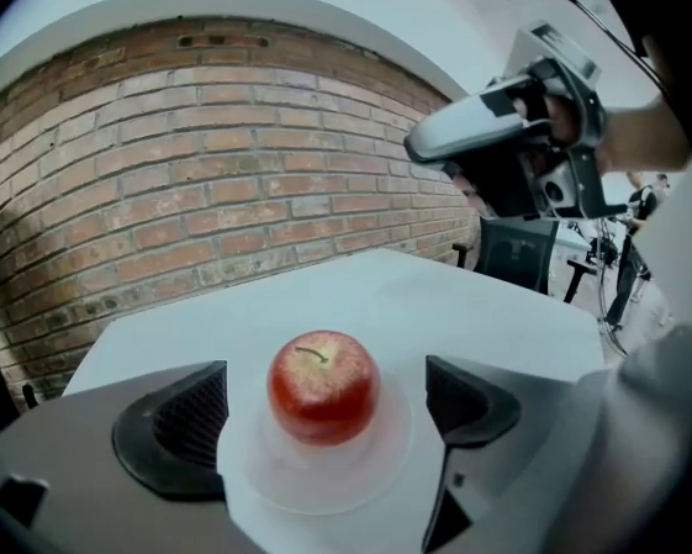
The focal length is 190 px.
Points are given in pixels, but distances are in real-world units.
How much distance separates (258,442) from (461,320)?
0.972 feet

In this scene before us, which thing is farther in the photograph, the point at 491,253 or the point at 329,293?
the point at 491,253

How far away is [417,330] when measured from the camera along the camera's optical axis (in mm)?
248

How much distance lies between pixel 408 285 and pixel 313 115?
0.481m

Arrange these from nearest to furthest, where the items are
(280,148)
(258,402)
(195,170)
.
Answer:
(258,402) → (195,170) → (280,148)

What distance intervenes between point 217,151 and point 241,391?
442 millimetres

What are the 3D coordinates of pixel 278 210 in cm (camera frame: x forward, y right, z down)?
(41.3, -16.1, -16.0)

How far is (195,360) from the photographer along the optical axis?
0.191 meters

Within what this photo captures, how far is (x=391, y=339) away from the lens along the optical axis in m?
0.235

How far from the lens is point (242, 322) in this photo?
27.2cm

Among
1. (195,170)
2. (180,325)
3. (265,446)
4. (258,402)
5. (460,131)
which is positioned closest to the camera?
(460,131)

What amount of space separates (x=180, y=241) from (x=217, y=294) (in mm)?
141

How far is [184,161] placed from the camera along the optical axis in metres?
0.262

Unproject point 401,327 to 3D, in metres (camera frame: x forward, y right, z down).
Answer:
(0.256, 0.079, 0.072)

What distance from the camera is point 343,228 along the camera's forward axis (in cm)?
53.4

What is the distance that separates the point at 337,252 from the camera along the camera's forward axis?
543mm

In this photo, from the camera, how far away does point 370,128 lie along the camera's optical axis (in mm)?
493

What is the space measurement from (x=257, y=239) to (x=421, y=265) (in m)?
0.408

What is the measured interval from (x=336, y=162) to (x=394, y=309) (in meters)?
0.414

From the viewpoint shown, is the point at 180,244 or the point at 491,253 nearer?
the point at 180,244

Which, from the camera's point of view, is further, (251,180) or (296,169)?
(296,169)

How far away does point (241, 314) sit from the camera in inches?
11.57

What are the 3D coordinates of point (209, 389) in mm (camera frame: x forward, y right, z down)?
(68, -65, 54)
